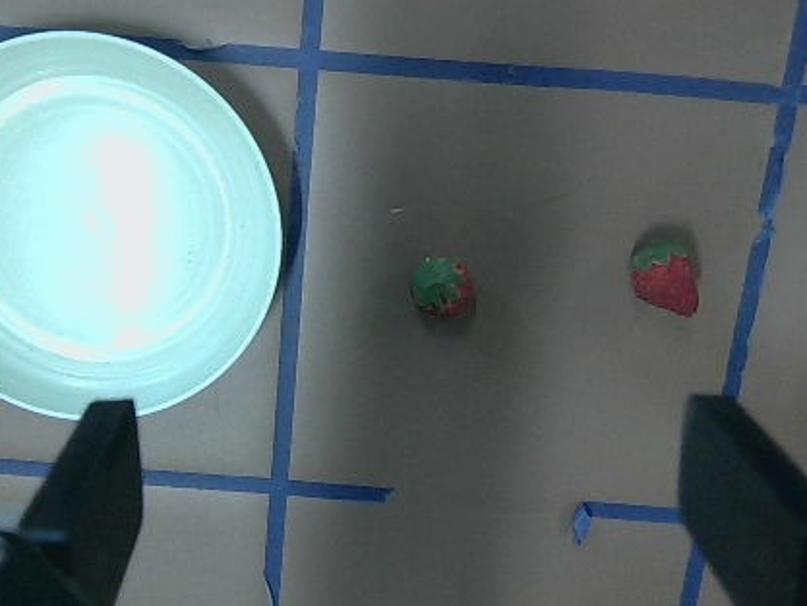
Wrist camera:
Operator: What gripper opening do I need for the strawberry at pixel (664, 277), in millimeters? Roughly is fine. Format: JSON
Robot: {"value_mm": 30}
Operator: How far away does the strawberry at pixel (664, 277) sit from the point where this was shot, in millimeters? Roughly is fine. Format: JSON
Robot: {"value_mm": 438}
